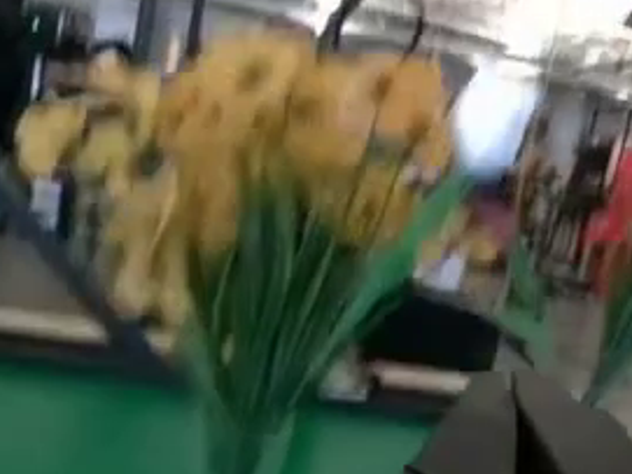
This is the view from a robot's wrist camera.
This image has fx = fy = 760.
**For this photo, is the spot at 588,75 or the spot at 302,159 closer to the camera?**
The spot at 302,159.

**Report the depth value at the spot at 250,360. Give it in centimeters.**
Approx. 35.3 centimetres.

**Work out how far the spot at 551,169 is from the camera's viewpoint. Give it in centimeters.**
Approx. 507.7 centimetres.

**Which is nearer in depth, the spot at 47,365 or the spot at 227,178?**
The spot at 227,178.

**i need the depth for the spot at 549,440
Give it in centimeters.**
Approx. 7.6 centimetres.

